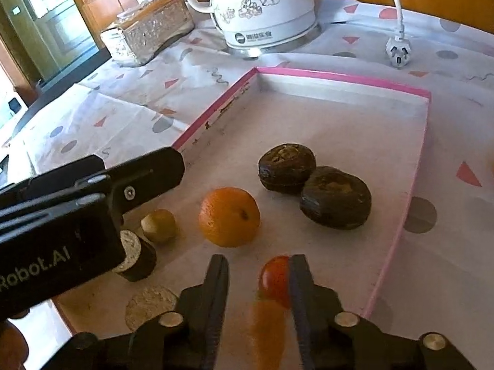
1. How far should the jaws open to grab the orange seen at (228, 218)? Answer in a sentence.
To grasp the orange seen at (228, 218), the gripper must open about 3.8 centimetres.
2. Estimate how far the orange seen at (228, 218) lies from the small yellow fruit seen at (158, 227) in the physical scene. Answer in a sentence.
The estimated distance from the orange seen at (228, 218) to the small yellow fruit seen at (158, 227) is 5.7 centimetres.
